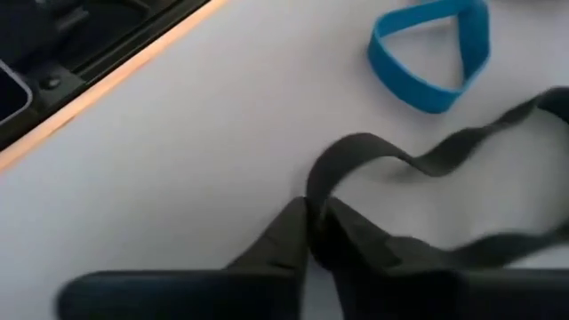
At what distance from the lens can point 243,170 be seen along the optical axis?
0.121 metres

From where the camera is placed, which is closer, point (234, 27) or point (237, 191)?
point (237, 191)

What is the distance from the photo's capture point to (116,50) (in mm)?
149

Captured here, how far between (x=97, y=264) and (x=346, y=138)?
0.350 feet

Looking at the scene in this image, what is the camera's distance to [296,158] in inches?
4.91

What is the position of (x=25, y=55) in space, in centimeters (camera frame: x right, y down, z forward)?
(-11.0, -4.4, 11.9)

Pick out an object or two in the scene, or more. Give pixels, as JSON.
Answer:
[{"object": "black rubber band", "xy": [418, 160]}]

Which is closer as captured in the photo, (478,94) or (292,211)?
(292,211)

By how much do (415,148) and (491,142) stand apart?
0.130ft

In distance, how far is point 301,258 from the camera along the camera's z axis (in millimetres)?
72

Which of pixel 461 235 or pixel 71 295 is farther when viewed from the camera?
pixel 461 235

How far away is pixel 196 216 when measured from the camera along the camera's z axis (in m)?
0.110

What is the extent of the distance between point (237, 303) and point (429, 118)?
5.22 inches

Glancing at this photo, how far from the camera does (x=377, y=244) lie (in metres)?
0.070

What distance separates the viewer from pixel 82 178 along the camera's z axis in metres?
0.114

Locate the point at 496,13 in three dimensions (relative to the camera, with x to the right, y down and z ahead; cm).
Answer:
(13.2, -9.5, 18.4)

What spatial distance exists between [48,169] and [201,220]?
0.219 feet

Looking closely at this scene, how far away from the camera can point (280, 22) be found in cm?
16.7
